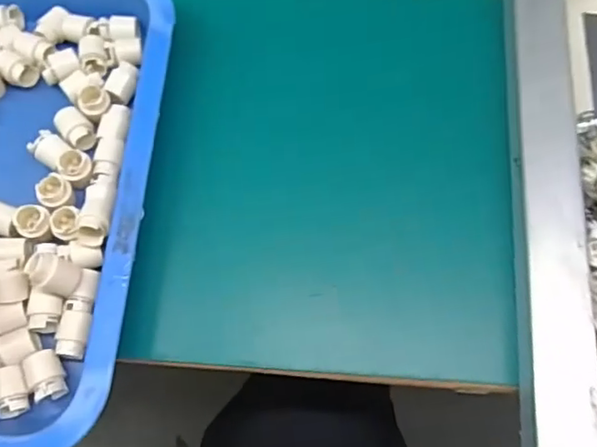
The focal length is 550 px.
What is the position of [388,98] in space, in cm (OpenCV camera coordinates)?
(7.4, -10.3, 45.7)

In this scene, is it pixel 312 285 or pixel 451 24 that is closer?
pixel 451 24

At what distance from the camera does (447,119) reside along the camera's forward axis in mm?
431

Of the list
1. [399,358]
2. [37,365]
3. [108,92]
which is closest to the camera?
[37,365]

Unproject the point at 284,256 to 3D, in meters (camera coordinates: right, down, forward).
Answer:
(-0.013, 0.029, 0.482)

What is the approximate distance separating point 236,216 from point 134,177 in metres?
0.143

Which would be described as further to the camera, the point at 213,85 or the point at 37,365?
the point at 213,85

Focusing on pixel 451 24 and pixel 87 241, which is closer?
pixel 87 241

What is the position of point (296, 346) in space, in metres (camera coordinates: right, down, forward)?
(-0.002, 0.103, 0.467)

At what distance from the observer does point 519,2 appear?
41.3 cm

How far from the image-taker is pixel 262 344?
0.471 meters

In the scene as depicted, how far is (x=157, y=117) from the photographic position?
0.369 m

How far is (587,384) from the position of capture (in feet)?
1.036

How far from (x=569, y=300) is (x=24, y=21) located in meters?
0.432

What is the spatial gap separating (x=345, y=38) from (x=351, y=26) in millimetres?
11

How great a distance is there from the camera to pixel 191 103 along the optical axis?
473 mm

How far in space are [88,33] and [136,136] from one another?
109mm

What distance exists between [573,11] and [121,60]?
35.4cm

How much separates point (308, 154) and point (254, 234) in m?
0.084

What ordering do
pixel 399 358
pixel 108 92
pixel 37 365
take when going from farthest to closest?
pixel 399 358, pixel 108 92, pixel 37 365

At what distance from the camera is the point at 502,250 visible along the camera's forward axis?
1.312 ft

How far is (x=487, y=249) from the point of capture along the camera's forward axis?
40.9cm

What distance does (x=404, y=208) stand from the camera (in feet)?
1.480
